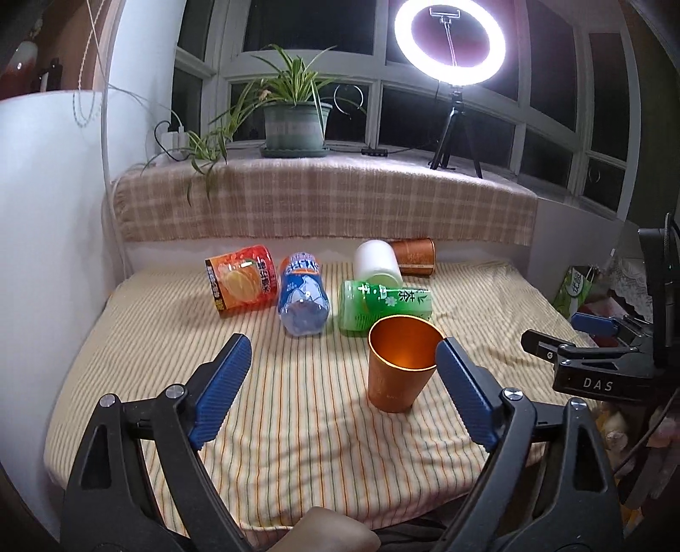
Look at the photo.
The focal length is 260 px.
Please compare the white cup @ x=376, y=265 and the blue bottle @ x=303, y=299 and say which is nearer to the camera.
the blue bottle
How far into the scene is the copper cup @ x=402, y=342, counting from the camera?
254 millimetres
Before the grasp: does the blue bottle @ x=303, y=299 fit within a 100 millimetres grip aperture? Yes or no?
yes
